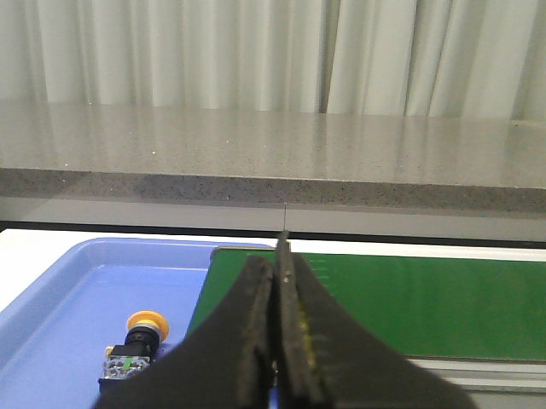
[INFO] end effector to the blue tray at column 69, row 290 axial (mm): 289
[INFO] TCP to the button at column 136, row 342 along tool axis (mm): 184
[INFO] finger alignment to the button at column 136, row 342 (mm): 109 to the left, 168 down
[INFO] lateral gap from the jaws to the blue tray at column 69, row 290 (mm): 212 to the left
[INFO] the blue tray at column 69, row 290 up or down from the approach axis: down
